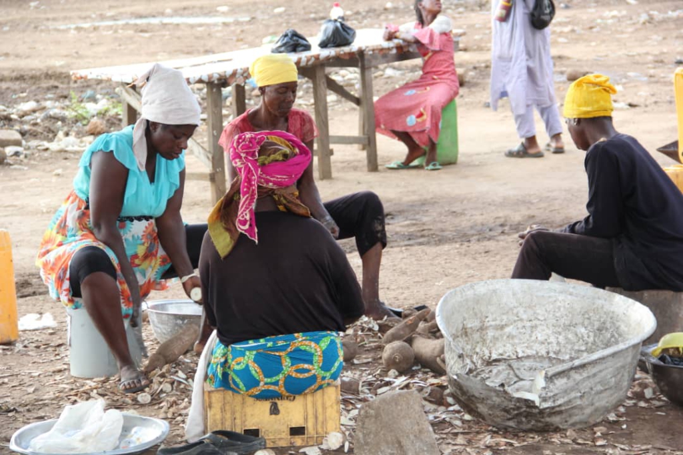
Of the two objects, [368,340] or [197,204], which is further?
[197,204]

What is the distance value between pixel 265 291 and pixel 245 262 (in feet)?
0.39

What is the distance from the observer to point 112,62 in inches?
1046

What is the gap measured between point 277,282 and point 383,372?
6.02ft

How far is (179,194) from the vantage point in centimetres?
783

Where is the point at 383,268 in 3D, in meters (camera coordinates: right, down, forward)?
(0.28, 0.27, 10.92)

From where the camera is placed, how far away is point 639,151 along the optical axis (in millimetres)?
7034

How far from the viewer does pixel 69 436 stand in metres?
5.73

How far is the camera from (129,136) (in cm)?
741

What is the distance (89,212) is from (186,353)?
2.79 ft

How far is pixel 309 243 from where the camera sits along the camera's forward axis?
5670 mm

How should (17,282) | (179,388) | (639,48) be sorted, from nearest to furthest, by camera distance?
(179,388), (17,282), (639,48)

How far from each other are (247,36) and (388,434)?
26272 millimetres

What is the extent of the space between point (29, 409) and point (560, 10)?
1260 inches

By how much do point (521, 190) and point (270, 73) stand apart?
638 centimetres

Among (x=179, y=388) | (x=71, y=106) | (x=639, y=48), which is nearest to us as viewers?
(x=179, y=388)

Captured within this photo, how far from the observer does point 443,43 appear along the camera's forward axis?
16.4 m

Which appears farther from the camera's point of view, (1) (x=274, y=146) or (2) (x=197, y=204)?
(2) (x=197, y=204)

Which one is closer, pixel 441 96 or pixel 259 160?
pixel 259 160

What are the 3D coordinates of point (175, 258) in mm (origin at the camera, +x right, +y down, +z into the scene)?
(-781, 144, 7783)

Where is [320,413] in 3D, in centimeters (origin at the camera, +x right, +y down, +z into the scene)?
(-8, 68, 606)

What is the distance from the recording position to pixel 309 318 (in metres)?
5.84

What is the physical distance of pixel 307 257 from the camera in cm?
566
